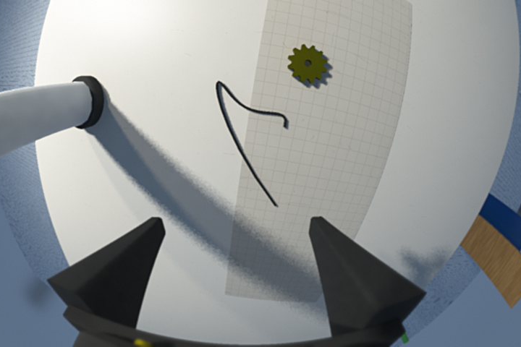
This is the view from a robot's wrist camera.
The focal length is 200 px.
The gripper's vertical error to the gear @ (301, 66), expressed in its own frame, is 10 centimetres up.
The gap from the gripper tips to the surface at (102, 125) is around 31 centimetres.
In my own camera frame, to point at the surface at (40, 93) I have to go up.
